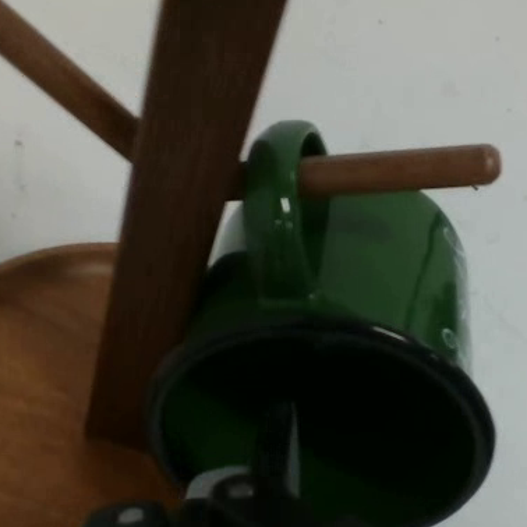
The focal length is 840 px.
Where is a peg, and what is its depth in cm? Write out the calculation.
Position in the image: (399, 169)
Endpoints: (301, 177), (500, 163)
Size in pixels = √((500 − 301)² + (177 − 163)²) = 199 px
Actual size ≈ 4.4 cm
Distance = focal length × actual size / size in pixels = 840 × 4.4 / 199 = 18.6 cm
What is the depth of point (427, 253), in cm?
22.7
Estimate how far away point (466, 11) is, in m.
0.541
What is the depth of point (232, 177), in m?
0.189
